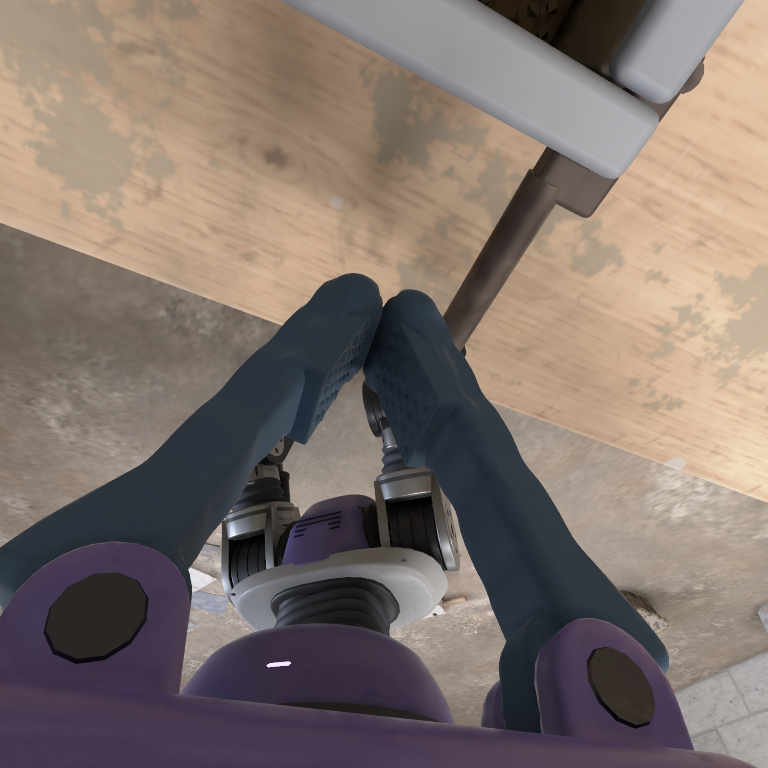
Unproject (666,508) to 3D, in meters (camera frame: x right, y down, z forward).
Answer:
(1.051, 0.463, 1.790)

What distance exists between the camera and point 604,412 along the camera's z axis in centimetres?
29.2

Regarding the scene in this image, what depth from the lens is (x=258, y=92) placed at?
0.611ft

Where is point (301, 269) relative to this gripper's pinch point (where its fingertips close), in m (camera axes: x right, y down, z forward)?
(-0.037, -0.039, 0.098)

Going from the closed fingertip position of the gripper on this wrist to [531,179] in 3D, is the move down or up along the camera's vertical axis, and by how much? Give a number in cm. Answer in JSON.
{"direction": "up", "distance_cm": 3.9}

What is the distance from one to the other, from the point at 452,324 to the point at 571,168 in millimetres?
55

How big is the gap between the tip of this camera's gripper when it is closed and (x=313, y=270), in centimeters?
11.0

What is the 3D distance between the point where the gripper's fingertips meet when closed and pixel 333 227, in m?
0.103

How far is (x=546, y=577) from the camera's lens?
0.077 metres

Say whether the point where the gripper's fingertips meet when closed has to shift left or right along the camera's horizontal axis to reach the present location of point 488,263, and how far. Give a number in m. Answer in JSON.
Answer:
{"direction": "right", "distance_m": 0.034}

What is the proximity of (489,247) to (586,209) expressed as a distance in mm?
28

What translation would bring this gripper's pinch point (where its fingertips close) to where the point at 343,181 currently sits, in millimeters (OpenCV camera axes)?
(-14, -70, 73)

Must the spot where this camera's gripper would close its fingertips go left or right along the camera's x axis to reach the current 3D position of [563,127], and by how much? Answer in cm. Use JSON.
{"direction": "right", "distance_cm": 4.0}

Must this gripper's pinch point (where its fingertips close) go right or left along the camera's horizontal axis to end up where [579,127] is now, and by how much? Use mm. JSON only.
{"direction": "right", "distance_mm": 44}

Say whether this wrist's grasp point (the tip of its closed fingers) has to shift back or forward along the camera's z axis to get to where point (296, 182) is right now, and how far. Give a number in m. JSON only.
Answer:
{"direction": "forward", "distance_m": 0.073}

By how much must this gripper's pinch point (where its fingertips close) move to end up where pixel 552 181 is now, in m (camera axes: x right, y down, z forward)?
(0.048, -0.038, -0.006)

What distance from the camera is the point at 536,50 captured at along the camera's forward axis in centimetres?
9.2

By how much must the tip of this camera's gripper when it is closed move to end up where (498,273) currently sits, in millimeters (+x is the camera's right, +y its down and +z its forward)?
(38, -17, 10)

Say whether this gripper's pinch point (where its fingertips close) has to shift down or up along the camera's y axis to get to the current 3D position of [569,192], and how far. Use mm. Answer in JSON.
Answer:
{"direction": "up", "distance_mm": 35}
